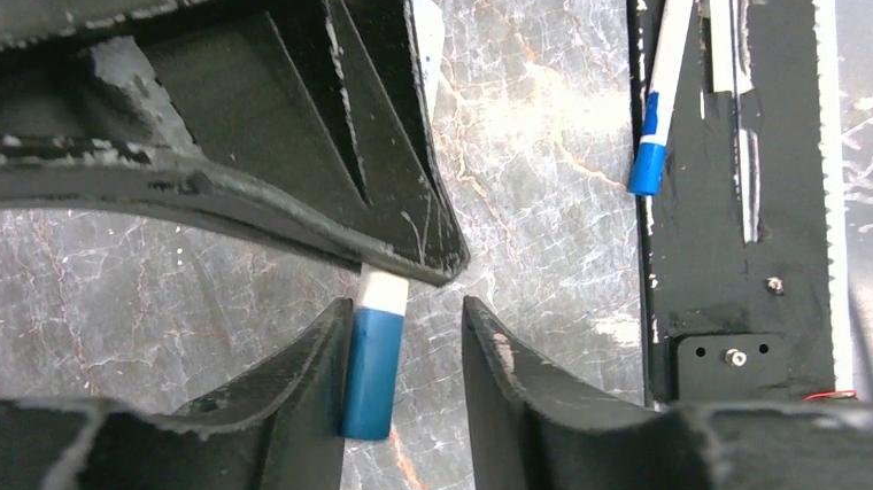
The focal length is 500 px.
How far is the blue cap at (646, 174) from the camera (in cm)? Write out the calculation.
Actual size ≈ 3.2 cm
Endpoints: (642, 196), (652, 144)
Size in the image = sqrt((652 - 642)^2 + (196 - 144)^2) = 53 px
Depth = focal length * actual size / size in the image = 500 * 3.2 / 53 = 30.2 cm
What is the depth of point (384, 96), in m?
0.115
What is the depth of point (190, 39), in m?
0.079
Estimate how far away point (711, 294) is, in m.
0.313
